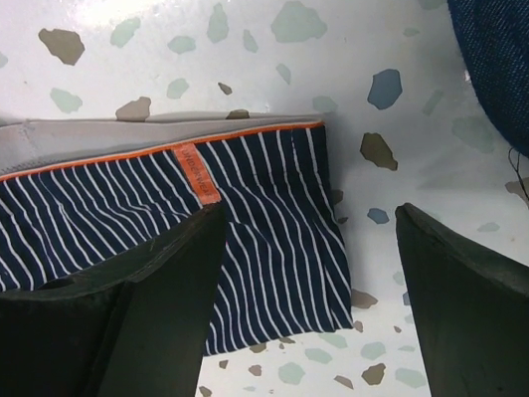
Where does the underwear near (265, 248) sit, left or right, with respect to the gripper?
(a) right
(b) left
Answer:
b
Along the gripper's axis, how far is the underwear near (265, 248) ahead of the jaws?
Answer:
5 mm.
